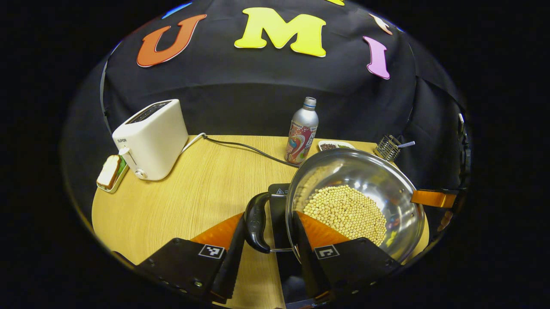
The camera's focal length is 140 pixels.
What distance is there between the black side handle at (255, 213) and the small bottle at (304, 123)?
Answer: Estimated: 218mm.
How much is the width of the small bottle?
Answer: Around 56mm across.
